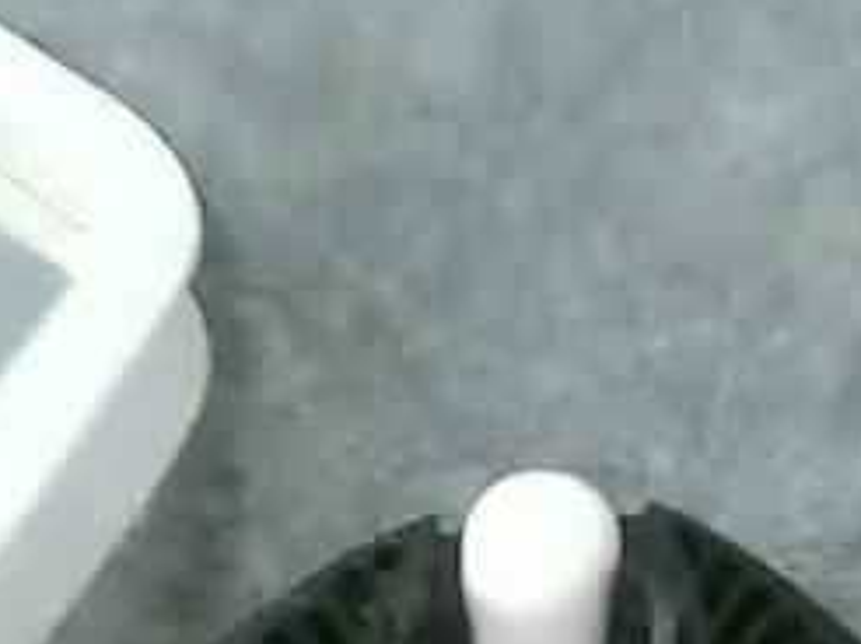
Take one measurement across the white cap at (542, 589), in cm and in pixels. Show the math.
Real span ≈ 1.2 cm
Opposite edges: (463, 589), (610, 589)
Apparent span = 610 − 463 = 147 px
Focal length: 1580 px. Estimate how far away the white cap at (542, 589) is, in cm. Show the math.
Depth = focal length × real span ÷ apparent span = 1580 × 1.2 ÷ 147 = 12.9 cm
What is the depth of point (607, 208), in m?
0.188
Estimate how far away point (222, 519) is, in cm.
19.7
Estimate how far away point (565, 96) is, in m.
0.185
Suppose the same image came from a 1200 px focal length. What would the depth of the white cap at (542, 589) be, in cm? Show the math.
Depth = focal length × real span ÷ apparent span = 1200 × 1.2 ÷ 147 = 9.8 cm
